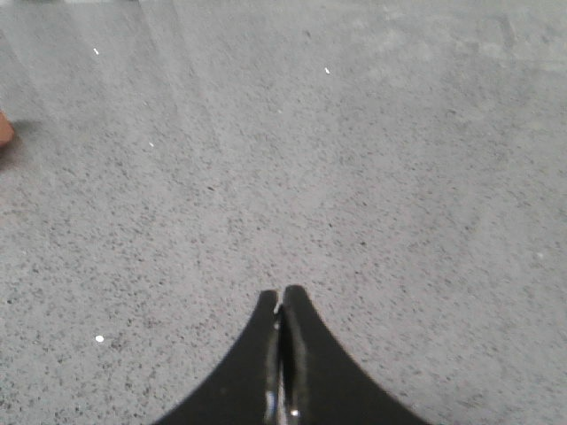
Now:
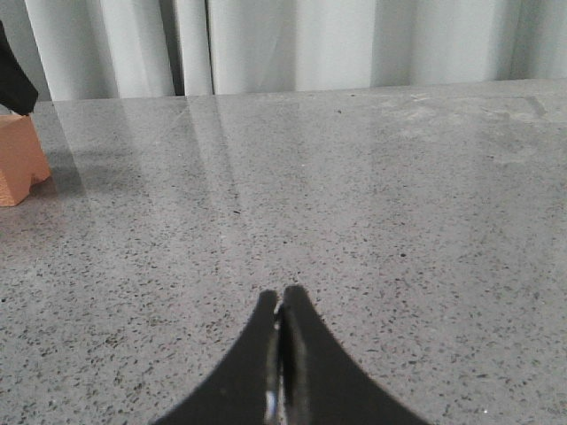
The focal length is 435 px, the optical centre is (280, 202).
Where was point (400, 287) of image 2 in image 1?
[358, 281]
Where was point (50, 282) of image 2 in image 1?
[47, 279]
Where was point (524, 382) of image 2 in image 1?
[446, 377]
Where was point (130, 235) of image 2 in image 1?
[112, 219]
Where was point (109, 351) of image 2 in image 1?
[116, 355]
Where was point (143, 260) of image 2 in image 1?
[130, 252]
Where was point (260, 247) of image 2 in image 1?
[235, 234]
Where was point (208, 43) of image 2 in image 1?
out of view
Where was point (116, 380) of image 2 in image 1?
[127, 385]
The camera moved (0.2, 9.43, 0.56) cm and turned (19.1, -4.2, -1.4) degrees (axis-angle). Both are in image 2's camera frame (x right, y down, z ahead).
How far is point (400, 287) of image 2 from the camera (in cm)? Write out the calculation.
Match in image 1: (358, 281)
Lens distortion: small
With the camera's turn undone = (358, 281) rotated by (-19.1, 4.2, 1.4) degrees = (400, 453)
Disparity in y = 453 - 287 = 166 px
Pixels from centre = 453 - 202 = 251 px
Depth = (focal length * move down - pixels from centre * move ahead) / disparity = (435 * 9.43 - 251 * 0.56) / 166 = (4102.05 - 140.56) / 166 = 3961.49 / 166 = 23.9 cm
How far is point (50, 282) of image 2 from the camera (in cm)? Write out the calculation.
Match in image 1: (47, 279)
Lens distortion: small
With the camera's turn undone = (47, 279) rotated by (-19.1, 4.2, 1.4) degrees = (58, 432)
Disparity in y = 432 - 282 = 150 px
Pixels from centre = 432 - 202 = 230 px
Depth = (focal length * move down - pixels from centre * move ahead) / disparity = (435 * 9.43 - 230 * 0.56) / 150 = (4102.05 - 128.8) / 150 = 3973.25 / 150 = 26.5 cm
